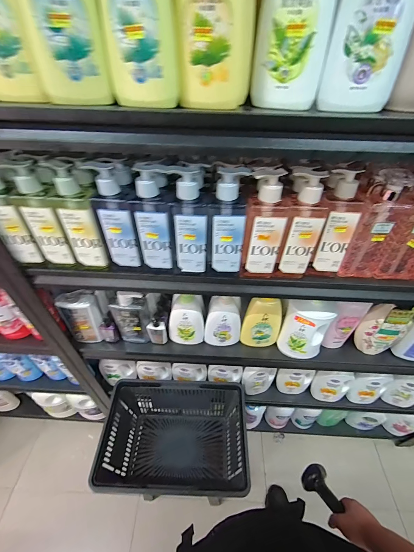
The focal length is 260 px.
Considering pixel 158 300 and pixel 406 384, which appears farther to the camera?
pixel 406 384

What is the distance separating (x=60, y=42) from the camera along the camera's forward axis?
0.31 m

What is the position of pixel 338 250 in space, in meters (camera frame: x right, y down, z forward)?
(0.263, -0.051, 0.514)

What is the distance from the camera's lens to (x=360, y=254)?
52.9cm

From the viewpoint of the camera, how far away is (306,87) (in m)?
0.34

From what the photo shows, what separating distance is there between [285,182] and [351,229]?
0.15 meters

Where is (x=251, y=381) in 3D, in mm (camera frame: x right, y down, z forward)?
(173, 409, 993)

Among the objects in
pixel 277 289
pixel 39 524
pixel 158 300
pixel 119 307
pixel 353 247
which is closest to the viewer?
pixel 353 247

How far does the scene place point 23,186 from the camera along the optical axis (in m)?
0.44

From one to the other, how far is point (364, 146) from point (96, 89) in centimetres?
37.1

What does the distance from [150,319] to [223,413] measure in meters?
0.59

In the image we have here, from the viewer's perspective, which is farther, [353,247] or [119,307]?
[119,307]

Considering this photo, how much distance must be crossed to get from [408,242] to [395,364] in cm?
52.1

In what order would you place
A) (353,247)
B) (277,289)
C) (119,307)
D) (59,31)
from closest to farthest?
1. (59,31)
2. (353,247)
3. (277,289)
4. (119,307)

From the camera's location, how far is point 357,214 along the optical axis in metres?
0.47

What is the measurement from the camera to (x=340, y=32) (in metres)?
0.31

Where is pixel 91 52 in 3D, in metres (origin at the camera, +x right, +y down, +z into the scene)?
(-0.144, -0.280, 0.320)

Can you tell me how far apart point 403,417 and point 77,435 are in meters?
1.82

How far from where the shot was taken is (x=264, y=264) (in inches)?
20.49

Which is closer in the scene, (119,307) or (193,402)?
(119,307)

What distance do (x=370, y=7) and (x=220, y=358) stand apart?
0.80 m

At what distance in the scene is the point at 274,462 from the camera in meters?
1.35

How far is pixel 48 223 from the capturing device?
18.93 inches
